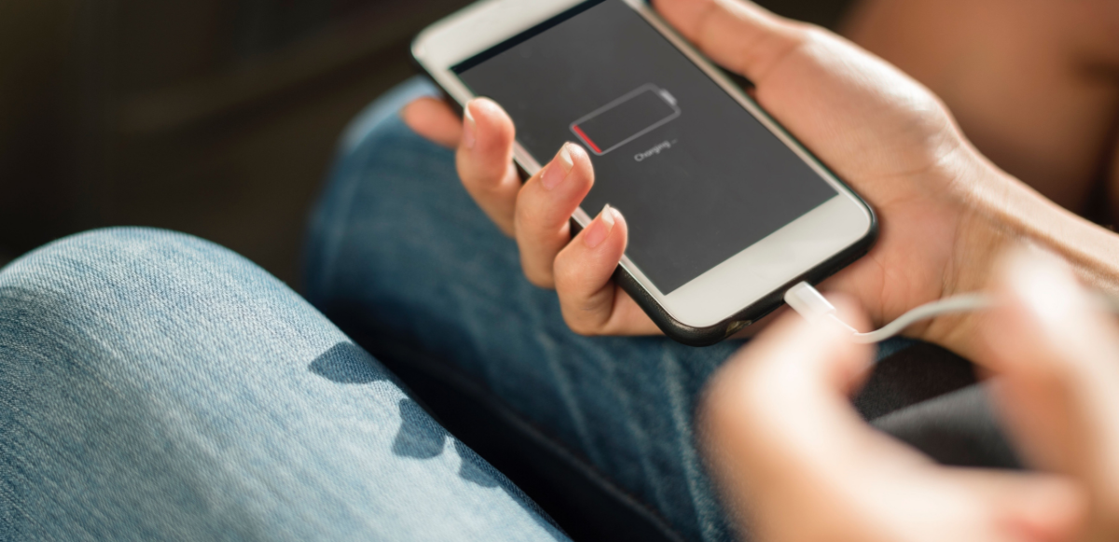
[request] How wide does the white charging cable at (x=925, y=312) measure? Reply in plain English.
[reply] A gripper closing on the white charging cable at (x=925, y=312) needs an opening of about 0.3 centimetres.
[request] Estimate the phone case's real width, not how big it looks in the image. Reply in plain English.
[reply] The span of the phone case from edge to edge is 6.1 centimetres.
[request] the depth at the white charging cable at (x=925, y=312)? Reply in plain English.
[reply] From the look of it, the white charging cable at (x=925, y=312) is 20.9 centimetres from the camera.
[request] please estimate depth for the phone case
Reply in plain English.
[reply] The depth of the phone case is 23.1 centimetres.
